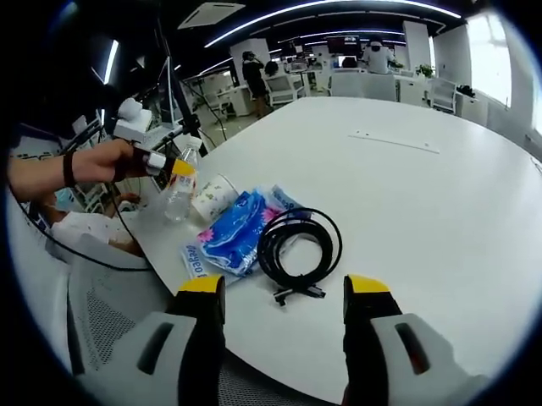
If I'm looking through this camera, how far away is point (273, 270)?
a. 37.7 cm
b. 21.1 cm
b.
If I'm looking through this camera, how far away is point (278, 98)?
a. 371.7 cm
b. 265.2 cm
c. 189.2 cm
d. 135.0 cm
b.
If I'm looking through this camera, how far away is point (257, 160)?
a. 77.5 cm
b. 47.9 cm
b.
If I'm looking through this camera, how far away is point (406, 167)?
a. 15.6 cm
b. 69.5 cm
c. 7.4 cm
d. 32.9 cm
d.
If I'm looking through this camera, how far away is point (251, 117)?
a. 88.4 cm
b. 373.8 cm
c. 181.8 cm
b.
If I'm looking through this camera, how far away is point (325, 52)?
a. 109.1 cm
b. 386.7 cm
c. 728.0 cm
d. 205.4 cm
b.
